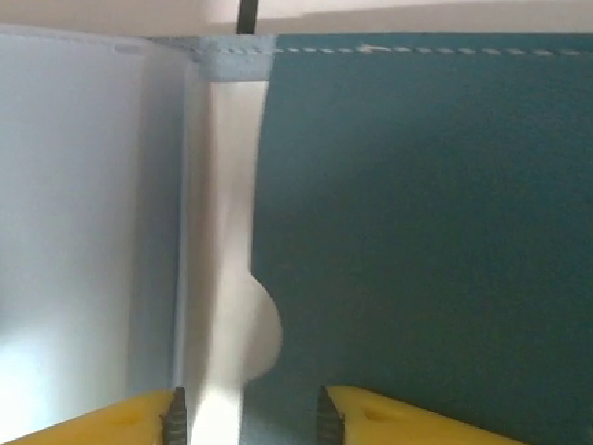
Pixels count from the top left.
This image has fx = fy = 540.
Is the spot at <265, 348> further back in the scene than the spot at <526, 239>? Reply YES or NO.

YES

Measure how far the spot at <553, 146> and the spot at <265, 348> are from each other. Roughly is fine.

About 6 cm.

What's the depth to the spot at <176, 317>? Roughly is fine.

Around 11 cm.

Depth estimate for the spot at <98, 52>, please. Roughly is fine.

Roughly 9 cm.

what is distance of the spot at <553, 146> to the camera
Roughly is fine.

Close to 8 cm.

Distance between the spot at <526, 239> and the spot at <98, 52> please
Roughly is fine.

Somewhere around 7 cm.

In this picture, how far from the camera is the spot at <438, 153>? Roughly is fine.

I'd estimate 8 cm.

